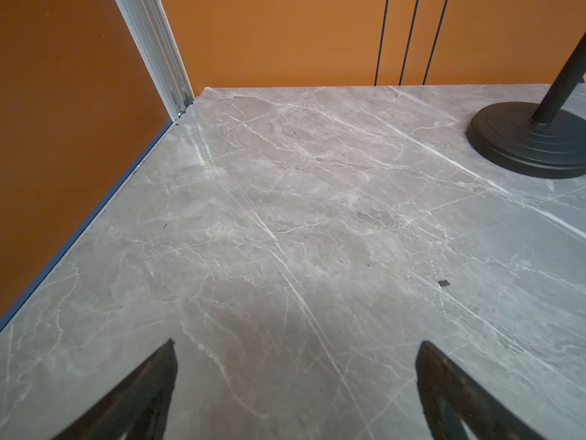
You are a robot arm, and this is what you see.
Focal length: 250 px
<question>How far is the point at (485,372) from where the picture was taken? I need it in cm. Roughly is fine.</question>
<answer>14</answer>
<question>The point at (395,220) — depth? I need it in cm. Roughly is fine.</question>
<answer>21</answer>
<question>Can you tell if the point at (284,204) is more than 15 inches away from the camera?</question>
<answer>nope</answer>
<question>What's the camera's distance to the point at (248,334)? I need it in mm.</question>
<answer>168</answer>
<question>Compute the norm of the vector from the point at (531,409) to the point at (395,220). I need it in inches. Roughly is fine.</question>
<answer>5</answer>
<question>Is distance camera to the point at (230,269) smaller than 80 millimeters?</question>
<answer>nope</answer>
